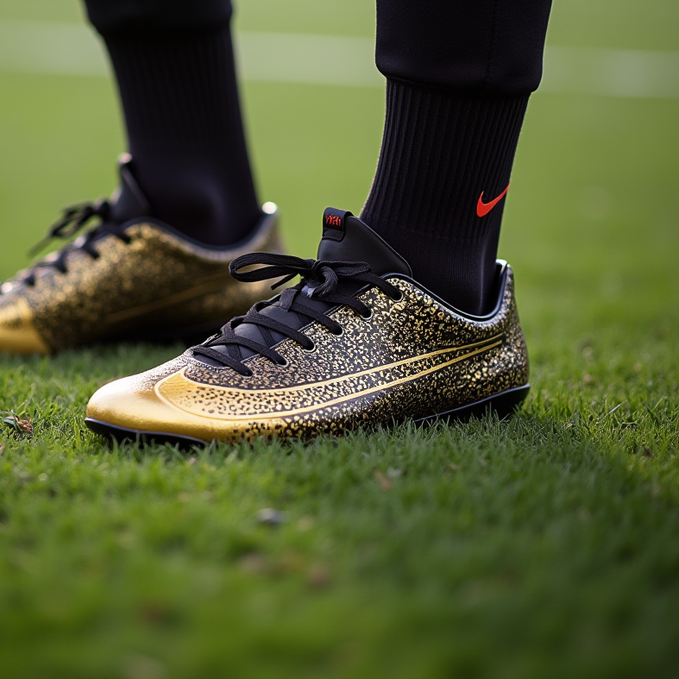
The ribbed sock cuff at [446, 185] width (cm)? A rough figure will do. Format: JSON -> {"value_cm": 8}
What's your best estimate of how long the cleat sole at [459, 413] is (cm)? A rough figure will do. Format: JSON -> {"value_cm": 27}
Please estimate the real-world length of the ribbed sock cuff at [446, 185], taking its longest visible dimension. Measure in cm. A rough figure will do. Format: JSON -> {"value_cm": 13}
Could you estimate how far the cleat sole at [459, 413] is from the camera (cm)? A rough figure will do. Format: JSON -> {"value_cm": 94}
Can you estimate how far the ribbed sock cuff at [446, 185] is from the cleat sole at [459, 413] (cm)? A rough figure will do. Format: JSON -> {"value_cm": 15}
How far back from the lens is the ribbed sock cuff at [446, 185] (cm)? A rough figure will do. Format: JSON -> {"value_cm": 91}
